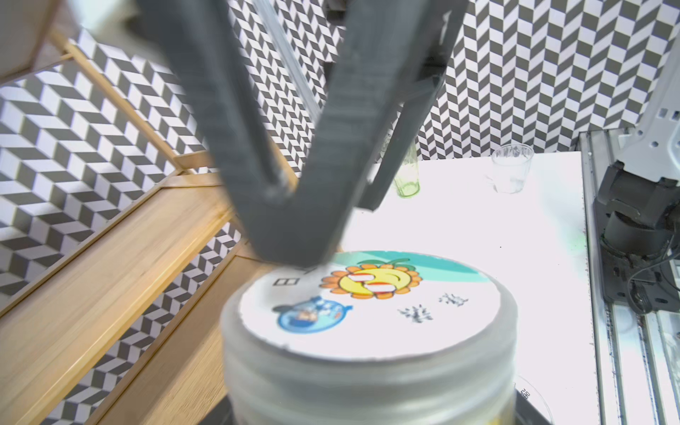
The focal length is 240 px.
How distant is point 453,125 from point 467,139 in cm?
5.4

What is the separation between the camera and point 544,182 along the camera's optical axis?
0.480 metres

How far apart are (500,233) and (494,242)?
2.2 centimetres

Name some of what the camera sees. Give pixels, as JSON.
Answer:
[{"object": "lid", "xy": [368, 317]}]

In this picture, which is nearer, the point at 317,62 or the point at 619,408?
the point at 619,408

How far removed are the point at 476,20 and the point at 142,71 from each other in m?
0.691

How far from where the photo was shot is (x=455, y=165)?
60.5 cm

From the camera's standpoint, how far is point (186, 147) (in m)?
0.549

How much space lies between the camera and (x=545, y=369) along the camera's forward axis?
302mm

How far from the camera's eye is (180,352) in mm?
309

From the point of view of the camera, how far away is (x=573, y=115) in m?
0.536

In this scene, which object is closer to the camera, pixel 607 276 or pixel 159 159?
pixel 607 276

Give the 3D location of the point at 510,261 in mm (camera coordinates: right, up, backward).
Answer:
(258, -56, -405)

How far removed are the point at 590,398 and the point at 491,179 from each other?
391 mm

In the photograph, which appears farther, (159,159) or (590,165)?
(159,159)

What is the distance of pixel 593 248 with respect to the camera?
372mm

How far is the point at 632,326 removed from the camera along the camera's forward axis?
297 mm

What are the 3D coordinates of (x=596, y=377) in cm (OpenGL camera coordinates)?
(28.3, -16.8, -28.2)
